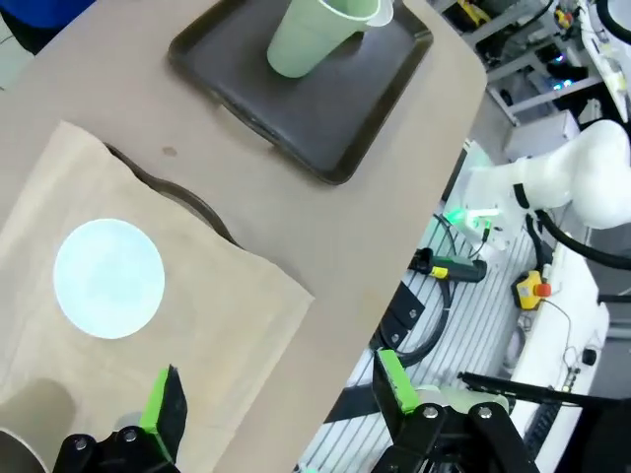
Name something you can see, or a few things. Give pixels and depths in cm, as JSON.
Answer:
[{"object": "blue bowl", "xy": [109, 278], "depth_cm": 30.6}]

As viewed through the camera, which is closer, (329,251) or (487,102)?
(329,251)

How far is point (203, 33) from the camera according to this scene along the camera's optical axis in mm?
400

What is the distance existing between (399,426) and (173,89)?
0.429 meters

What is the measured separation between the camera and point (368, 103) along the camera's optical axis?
50.3 cm

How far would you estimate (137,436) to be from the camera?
0.296 feet

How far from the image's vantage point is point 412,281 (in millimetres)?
695

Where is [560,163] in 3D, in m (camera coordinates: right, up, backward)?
(0.480, 0.154, -0.550)

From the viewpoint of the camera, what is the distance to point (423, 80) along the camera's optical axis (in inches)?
22.13

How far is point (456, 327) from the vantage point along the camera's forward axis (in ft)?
2.462

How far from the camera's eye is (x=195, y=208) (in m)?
0.368

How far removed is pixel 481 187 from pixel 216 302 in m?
0.614

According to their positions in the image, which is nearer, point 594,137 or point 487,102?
point 594,137

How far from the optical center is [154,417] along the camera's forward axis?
10.0 cm

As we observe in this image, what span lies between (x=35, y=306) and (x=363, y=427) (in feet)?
1.964

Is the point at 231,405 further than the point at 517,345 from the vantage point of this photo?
No

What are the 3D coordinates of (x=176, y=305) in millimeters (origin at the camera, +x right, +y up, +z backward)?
(-145, -68, -376)

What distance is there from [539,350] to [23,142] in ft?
3.775
